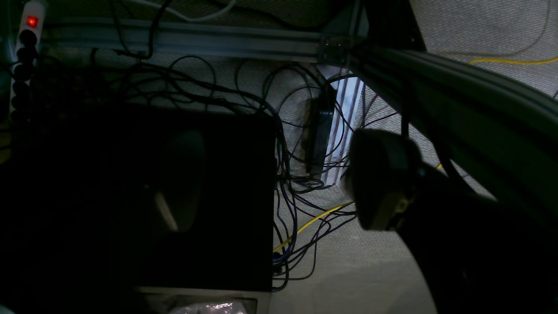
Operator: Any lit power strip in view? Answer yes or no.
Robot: yes
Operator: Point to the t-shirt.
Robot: not in frame
